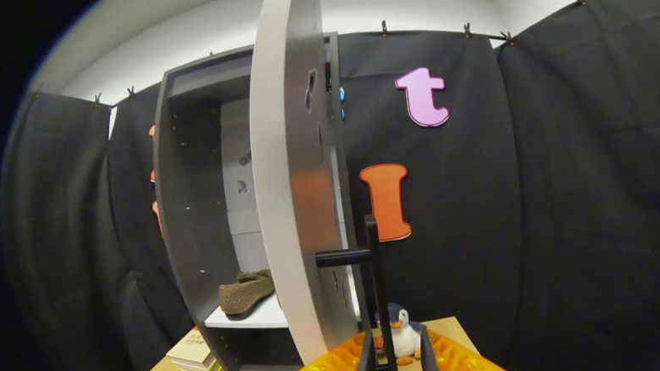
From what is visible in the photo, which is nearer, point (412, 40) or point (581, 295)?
point (581, 295)

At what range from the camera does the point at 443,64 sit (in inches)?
39.61

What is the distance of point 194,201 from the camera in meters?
0.601

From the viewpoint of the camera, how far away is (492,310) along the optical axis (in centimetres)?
91.3

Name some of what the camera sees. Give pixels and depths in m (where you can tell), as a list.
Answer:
- white shelf [259,318]: 0.493 m
- dark grey shoe cabinet [183,200]: 0.560 m
- small penguin toy [402,333]

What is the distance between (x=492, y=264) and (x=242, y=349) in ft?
3.220

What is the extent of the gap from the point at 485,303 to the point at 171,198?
1.188 m

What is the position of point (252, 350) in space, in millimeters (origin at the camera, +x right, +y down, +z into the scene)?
(-253, 515, 634)

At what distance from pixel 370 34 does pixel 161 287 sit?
1.634 metres

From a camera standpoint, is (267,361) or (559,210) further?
(559,210)

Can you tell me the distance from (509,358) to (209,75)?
1750mm

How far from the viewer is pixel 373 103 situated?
99.8 cm

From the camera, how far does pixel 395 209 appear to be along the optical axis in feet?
3.160

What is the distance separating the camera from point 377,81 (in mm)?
1003

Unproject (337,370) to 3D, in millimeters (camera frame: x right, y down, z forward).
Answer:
(-2, 88, 92)

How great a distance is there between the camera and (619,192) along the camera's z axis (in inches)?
17.81

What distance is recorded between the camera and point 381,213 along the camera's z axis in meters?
0.965
